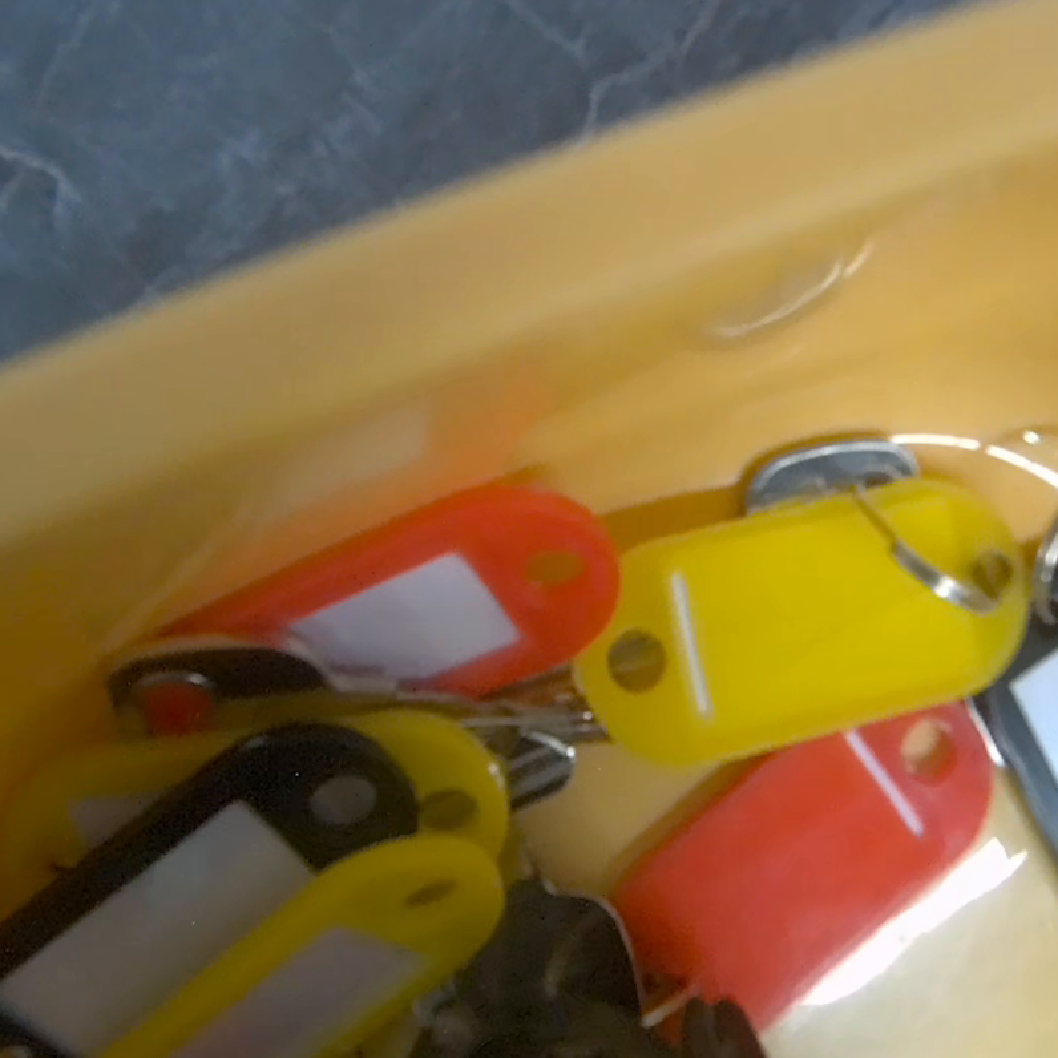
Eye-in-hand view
Whats the length of one of the keys
A) 79 millimeters
B) 49 millimeters
Answer:
B) 49 millimeters
Please tell me the depth of the keys as seen from the camera.
A) 48 millimeters
B) 92 millimeters
Answer:
B) 92 millimeters
Can you estimate how wide one of the keys actually is? A rough figure will do.
Answer:
23 millimeters
